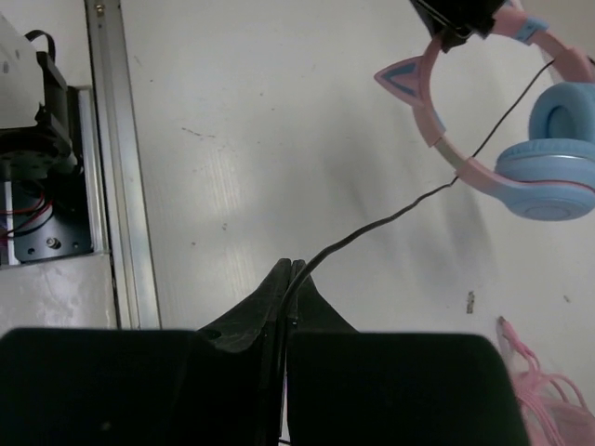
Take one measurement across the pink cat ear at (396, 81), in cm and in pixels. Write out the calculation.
Real size ≈ 3.6 cm
Opposite edges: (378, 82), (419, 81)
Size in the image = √((419 - 378)² + (82 - 81)²) = 41 px
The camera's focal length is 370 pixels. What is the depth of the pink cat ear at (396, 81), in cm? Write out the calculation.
Depth = focal length × real size / size in the image = 370 × 3.6 / 41 = 32.5 cm
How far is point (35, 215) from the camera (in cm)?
37.2
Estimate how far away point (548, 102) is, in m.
0.345
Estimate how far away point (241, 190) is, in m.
0.445
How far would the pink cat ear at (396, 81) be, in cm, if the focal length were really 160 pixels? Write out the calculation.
Depth = focal length × real size / size in the image = 160 × 3.6 / 41 = 14.0 cm
